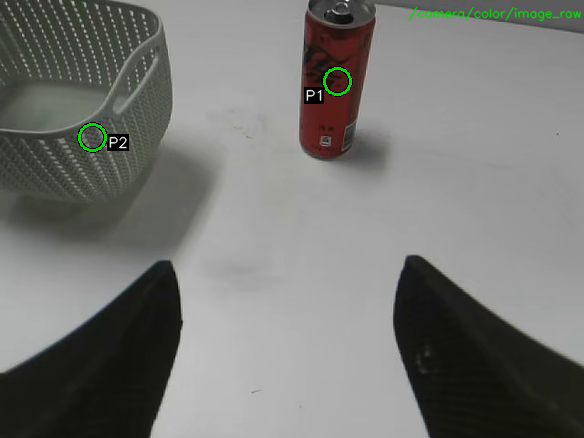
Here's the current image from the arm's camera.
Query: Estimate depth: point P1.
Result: ~36.4 centimetres.
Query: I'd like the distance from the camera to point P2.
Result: ~28.5 centimetres.
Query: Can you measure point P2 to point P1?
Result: ~18.9 centimetres.
